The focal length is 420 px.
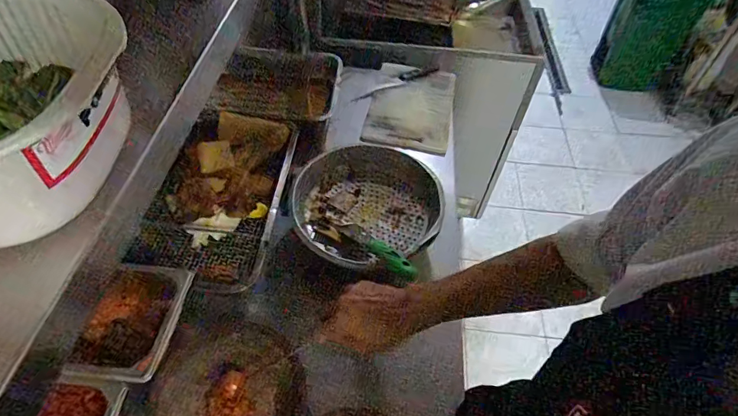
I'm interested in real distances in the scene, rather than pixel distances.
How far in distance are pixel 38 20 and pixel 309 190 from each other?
0.49 m

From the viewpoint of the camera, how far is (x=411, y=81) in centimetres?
103.5

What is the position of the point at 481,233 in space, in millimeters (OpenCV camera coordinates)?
(450, 100, 1689)

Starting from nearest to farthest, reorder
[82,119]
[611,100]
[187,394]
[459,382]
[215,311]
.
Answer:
[82,119] → [459,382] → [187,394] → [215,311] → [611,100]

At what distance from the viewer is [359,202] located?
2.521ft

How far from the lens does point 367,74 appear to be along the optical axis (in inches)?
39.62

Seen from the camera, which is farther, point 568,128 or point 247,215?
point 568,128

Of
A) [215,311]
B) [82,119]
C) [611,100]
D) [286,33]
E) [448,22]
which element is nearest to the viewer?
[82,119]

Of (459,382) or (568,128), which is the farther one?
(568,128)

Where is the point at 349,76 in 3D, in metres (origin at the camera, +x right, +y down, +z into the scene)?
(-0.046, -0.306, 0.984)

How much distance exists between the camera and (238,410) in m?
0.57

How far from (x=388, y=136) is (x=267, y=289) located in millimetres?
444

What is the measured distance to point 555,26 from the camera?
6.205 feet

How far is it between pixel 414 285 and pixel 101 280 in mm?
448

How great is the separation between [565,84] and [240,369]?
85.36 inches

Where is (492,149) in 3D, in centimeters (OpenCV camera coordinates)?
(42.6, -20.1, 146.2)

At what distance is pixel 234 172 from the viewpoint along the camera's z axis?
783 millimetres

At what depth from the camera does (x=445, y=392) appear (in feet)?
1.64

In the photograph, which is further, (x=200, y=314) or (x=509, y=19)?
(x=509, y=19)

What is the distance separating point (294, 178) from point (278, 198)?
0.181ft

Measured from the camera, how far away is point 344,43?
1.15 meters

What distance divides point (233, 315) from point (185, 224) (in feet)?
0.59

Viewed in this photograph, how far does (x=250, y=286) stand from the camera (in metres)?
0.65
